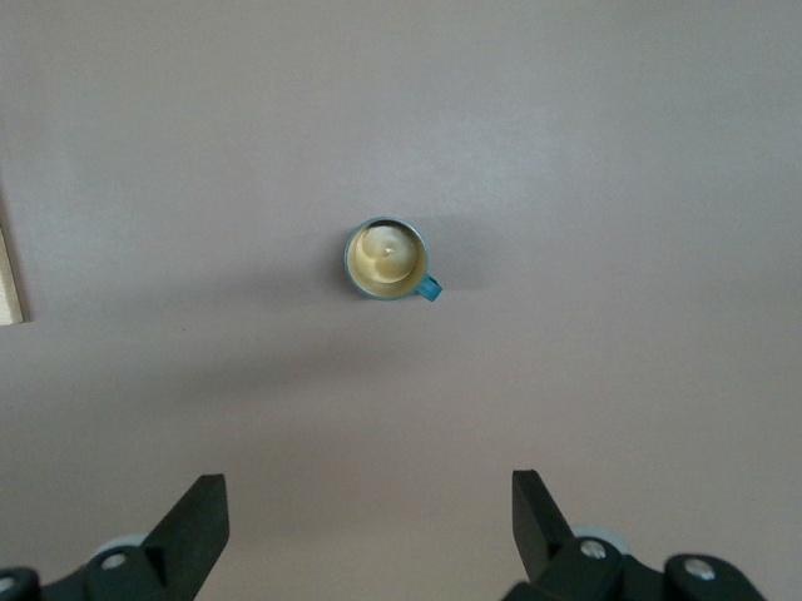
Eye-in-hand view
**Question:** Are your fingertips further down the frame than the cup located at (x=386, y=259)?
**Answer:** Yes.

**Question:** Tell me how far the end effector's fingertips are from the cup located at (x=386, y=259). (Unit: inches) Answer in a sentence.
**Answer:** The cup located at (x=386, y=259) is located 16.4 inches from the end effector's fingertips.

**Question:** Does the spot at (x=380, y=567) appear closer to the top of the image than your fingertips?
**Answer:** No.

